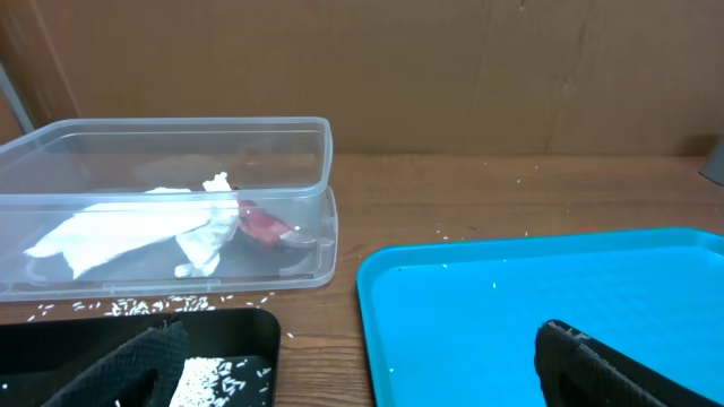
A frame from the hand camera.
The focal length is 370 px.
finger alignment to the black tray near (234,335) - 95 mm left, then 133 mm down.
